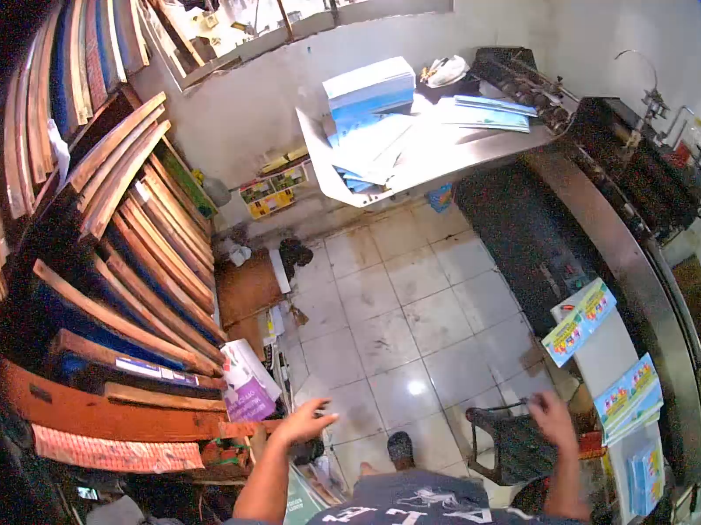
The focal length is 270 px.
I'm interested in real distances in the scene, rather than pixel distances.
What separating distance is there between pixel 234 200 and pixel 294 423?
1.24 metres

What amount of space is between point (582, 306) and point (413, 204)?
45.49 inches

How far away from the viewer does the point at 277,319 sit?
146.4 cm

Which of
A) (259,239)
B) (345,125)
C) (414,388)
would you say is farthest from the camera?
(259,239)

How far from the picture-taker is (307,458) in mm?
1027

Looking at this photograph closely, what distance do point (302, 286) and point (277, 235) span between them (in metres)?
0.34

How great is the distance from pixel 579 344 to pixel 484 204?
99.1 centimetres

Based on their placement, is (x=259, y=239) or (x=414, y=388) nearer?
(x=414, y=388)

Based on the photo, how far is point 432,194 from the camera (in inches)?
60.73

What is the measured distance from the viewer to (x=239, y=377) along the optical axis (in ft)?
3.30

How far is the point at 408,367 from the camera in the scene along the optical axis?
126.9 centimetres

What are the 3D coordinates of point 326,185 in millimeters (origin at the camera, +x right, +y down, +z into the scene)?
(-63, -197, 673)

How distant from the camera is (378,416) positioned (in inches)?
46.35

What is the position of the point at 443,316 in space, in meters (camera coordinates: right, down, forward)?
(0.488, 0.290, 1.353)

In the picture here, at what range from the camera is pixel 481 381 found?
1.14m

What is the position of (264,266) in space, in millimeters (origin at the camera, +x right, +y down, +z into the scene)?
(-521, 26, 1572)

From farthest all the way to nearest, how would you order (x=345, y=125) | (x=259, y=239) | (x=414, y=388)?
(x=259, y=239)
(x=414, y=388)
(x=345, y=125)

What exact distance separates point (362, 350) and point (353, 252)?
0.57 metres

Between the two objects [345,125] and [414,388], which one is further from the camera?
[414,388]

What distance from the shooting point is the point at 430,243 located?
1528 millimetres

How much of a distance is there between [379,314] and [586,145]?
1270 mm

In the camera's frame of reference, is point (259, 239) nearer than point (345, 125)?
No

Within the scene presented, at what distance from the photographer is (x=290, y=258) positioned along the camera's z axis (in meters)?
1.65
